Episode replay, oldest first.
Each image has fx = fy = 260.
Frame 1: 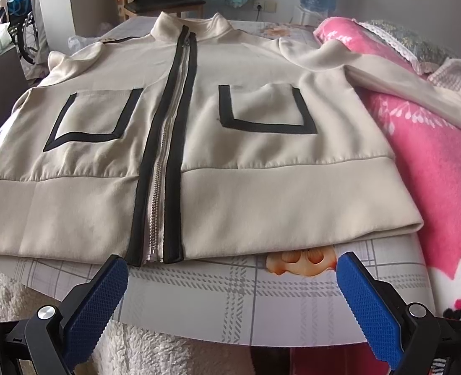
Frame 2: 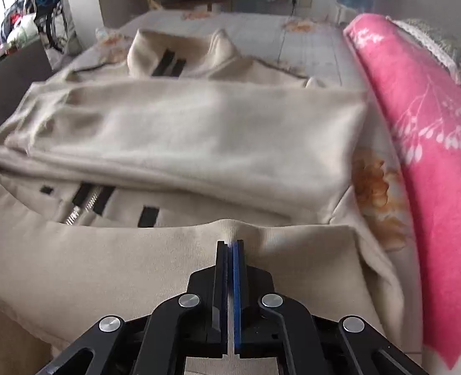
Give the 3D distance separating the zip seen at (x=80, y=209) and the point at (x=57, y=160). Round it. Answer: around 6 centimeters
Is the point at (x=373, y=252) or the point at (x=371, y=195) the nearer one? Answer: the point at (x=373, y=252)
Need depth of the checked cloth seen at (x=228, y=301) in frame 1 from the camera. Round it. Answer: around 17 centimeters
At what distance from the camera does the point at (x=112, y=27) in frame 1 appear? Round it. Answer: around 147 centimeters
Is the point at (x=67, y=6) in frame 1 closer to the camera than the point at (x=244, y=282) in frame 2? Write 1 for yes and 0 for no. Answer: 0
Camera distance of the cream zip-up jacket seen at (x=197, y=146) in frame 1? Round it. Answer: around 22 centimeters
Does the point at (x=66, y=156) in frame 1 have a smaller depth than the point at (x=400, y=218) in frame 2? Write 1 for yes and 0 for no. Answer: 0
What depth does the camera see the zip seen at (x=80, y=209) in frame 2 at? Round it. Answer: around 19 centimeters
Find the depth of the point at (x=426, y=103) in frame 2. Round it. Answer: around 27 centimeters
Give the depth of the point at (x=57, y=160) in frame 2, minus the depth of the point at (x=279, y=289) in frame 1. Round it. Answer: 3 centimeters
